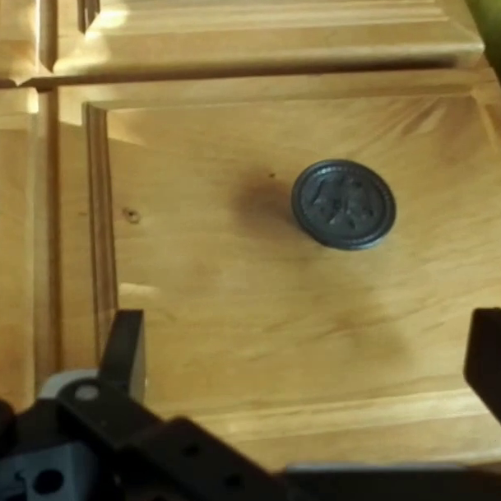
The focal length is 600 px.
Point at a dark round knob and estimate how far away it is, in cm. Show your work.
Location: (345, 209)
Edge pixels: (292, 204), (396, 204)
Apparent span = 396 - 292 = 104 px
Actual span ≈ 3.1 cm
Distance = focal length × actual span / apparent span = 600 × 3.1 / 104 = 17.9 cm
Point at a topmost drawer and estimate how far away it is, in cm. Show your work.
Location: (177, 11)
Edge pixels: (57, 13), (470, 13)
Apparent span = 470 - 57 = 413 px
Actual span ≈ 16.9 cm
Distance = focal length × actual span / apparent span = 600 × 16.9 / 413 = 24.6 cm
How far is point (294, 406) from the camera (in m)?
0.171
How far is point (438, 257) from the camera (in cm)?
19.4
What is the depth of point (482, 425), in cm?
17.1
